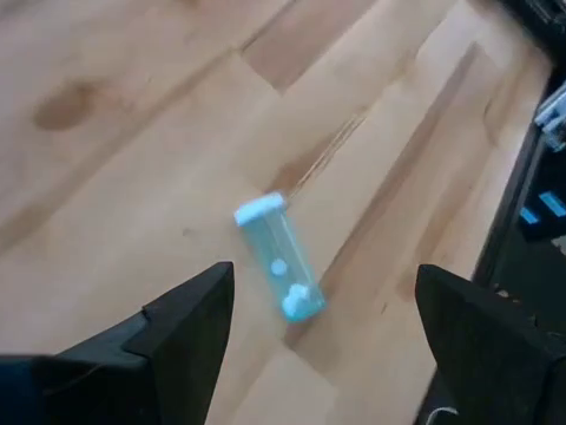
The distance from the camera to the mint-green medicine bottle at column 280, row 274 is 200 mm.
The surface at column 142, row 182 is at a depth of 194 mm.
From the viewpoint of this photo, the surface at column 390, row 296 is 232 mm away.
